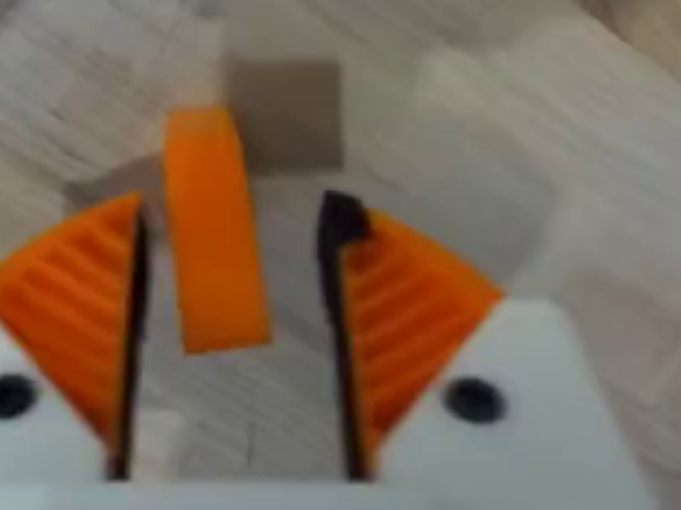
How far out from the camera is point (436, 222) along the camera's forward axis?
267 millimetres

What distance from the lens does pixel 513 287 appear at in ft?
0.918

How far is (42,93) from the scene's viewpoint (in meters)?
0.229

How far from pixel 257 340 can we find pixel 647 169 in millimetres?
161

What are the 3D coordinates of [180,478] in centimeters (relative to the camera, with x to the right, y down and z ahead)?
(-5.6, 7.8, 28.2)

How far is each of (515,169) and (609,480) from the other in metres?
0.146

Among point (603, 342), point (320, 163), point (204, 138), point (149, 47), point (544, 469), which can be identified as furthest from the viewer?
point (603, 342)

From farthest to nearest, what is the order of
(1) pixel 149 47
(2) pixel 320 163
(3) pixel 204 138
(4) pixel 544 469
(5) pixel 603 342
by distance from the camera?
(5) pixel 603 342 > (2) pixel 320 163 > (1) pixel 149 47 > (3) pixel 204 138 > (4) pixel 544 469

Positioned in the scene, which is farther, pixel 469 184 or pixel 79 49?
pixel 469 184

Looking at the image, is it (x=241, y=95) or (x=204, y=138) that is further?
(x=241, y=95)

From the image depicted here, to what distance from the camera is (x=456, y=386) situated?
0.149 m

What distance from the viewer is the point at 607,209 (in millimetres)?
276

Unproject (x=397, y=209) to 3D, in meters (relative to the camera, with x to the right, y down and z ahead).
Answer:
(0.018, -0.015, 0.263)

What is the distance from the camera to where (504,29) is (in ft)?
0.818

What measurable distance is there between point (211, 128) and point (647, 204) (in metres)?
0.149

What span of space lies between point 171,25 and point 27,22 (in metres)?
0.043

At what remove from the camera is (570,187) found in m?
0.271

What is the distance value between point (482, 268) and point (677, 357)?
7.9 cm

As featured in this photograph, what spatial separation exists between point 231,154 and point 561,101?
11.4 centimetres

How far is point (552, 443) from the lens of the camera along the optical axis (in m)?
0.140

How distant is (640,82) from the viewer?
0.263 meters

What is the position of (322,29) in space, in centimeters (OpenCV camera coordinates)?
(-0.5, -6.8, 23.8)
